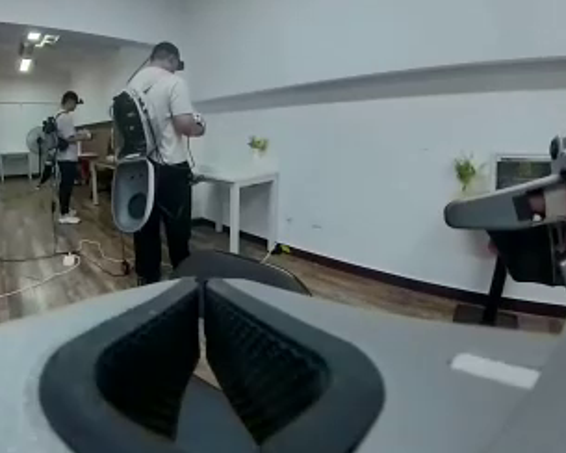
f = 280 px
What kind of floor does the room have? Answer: Wood-look plank flooring
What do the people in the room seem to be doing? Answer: Using head-mounted and handheld devices
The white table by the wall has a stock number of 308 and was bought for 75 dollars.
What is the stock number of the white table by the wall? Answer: 308
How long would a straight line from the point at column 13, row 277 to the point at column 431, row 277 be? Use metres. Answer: 3.19m
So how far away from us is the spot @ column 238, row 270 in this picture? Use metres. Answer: 0.74m
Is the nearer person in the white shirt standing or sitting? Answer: The nearer person is standing upright.
